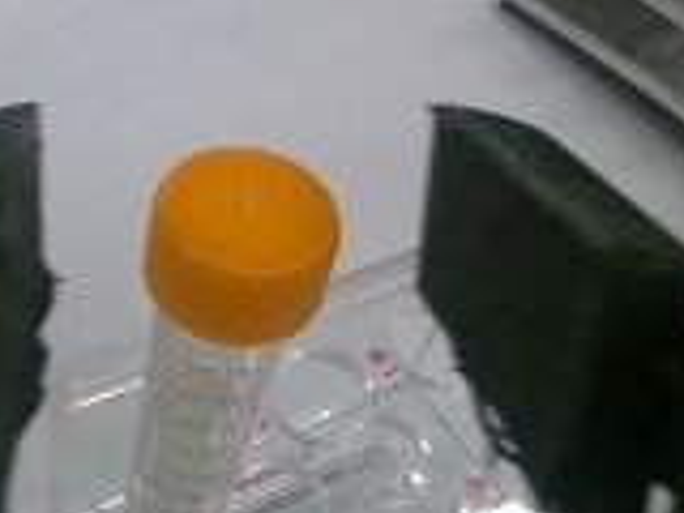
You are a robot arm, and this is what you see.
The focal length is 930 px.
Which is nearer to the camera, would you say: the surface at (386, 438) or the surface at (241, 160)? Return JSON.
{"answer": "surface at (241, 160)"}
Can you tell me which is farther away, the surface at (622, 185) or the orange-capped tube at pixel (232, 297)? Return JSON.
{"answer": "surface at (622, 185)"}
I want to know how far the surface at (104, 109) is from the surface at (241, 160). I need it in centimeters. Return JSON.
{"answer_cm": 19.4}
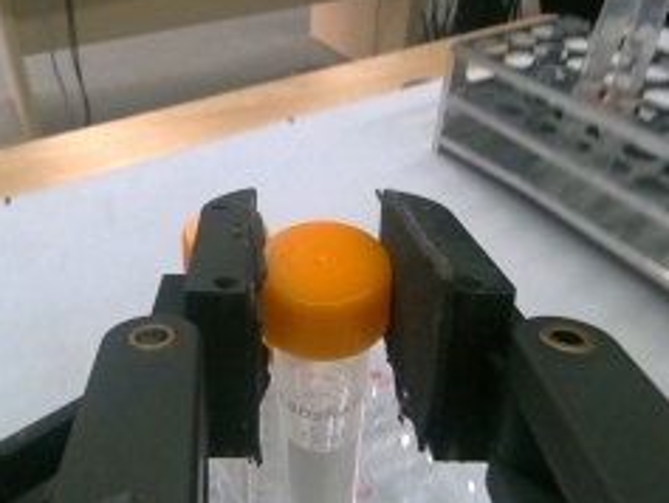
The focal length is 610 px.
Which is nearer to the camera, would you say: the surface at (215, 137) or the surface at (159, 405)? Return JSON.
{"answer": "surface at (159, 405)"}
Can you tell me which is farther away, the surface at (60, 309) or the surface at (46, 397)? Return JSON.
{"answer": "surface at (60, 309)"}
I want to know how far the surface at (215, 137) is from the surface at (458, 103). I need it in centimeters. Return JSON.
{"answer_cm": 18.0}
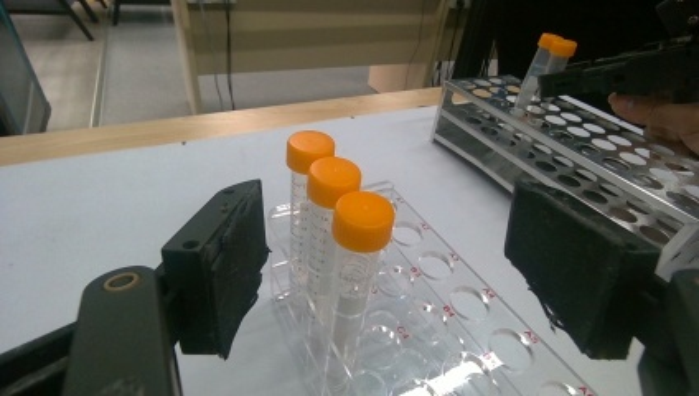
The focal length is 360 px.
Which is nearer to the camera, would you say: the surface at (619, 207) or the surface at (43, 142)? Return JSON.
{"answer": "surface at (619, 207)"}
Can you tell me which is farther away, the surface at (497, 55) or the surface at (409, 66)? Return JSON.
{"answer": "surface at (409, 66)"}
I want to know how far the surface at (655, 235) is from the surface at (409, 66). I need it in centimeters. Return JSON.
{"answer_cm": 166.4}
